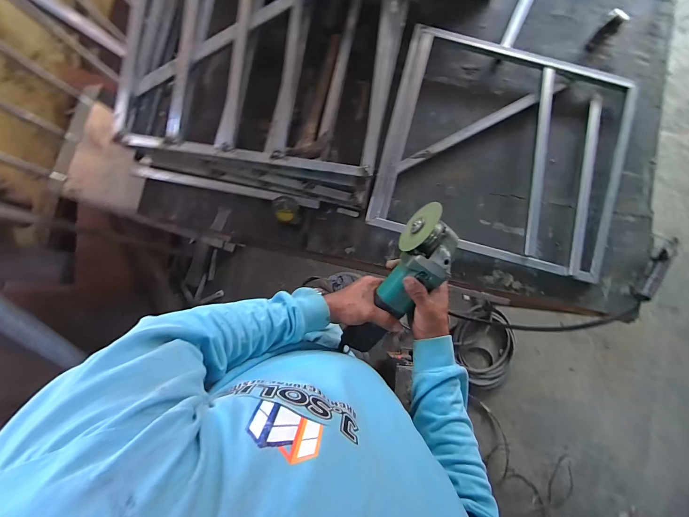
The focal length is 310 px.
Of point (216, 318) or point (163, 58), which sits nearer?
point (216, 318)

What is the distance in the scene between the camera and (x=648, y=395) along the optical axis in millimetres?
1374

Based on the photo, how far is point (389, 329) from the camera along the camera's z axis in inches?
19.66

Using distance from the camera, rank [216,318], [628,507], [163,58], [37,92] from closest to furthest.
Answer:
[216,318] < [163,58] < [37,92] < [628,507]

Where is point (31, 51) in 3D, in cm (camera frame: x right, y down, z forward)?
(-88.1, -58.2, 87.9)

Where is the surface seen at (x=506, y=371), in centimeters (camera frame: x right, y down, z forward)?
(72.0, 50.0, 138.8)

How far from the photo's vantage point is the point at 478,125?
75.0cm

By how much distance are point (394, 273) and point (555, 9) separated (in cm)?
83.6

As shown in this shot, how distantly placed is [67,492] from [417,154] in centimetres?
76.9

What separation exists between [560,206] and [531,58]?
0.364 m

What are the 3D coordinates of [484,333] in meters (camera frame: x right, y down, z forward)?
(0.626, 0.334, 1.392)

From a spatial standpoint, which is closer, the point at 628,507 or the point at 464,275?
the point at 464,275

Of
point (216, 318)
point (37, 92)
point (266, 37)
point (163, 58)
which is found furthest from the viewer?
point (37, 92)

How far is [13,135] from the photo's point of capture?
2.735 feet

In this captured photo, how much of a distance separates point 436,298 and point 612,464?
155.0cm

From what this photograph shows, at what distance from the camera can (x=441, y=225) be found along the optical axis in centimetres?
46.5

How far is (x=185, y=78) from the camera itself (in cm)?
66.8

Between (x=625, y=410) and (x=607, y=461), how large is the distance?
0.233 m

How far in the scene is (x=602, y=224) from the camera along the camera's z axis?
729mm

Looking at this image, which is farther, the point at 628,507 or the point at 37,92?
the point at 628,507

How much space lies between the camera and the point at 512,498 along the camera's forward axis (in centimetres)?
130.4

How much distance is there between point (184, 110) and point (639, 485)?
2150 mm

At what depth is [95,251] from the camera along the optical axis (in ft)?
3.494
